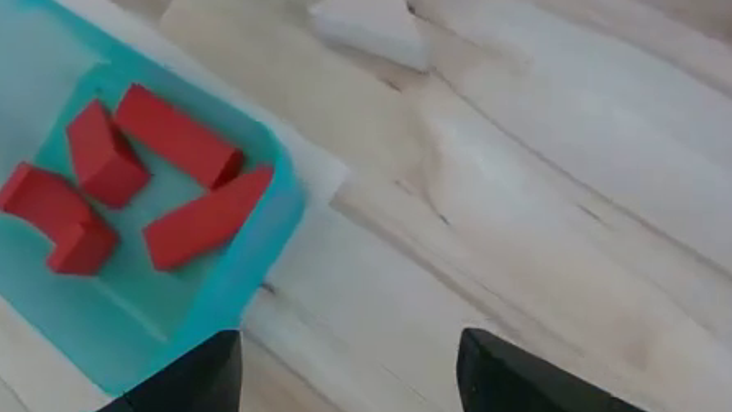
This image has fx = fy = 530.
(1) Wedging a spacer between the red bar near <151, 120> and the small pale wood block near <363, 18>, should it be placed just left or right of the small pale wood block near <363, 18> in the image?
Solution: left
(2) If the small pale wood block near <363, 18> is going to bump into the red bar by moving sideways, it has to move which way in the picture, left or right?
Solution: left
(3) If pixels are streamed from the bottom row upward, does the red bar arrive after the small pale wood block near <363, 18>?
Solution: no
